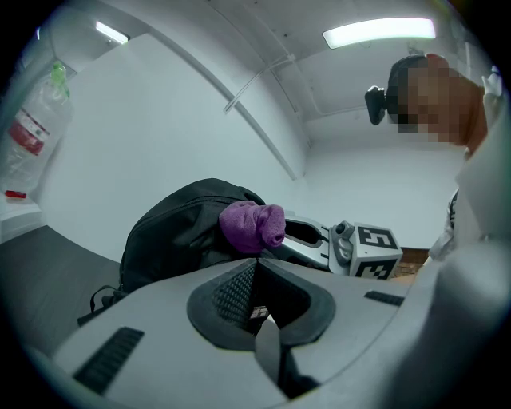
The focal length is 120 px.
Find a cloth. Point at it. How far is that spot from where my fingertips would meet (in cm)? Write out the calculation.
Where the fingertips would meet: at (263, 257), depth: about 11.0 cm
Cloth: at (251, 225), depth: about 14.1 cm
Forward = object depth - fingertip depth = 14.1 - 11.0 = 3.1 cm
Right of the fingertips: about -1.3 cm
Down from the fingertips: about -2.5 cm
Straight-line distance = sqrt(forward^2 + right^2 + down^2) = sqrt(3.1^2 + (-1.3)^2 + (-2.5)^2) = 4.2 cm
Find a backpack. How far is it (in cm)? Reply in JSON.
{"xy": [175, 232], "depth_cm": 14.2}
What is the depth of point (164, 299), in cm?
4.3
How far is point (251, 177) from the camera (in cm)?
108.4
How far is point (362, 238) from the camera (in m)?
0.122
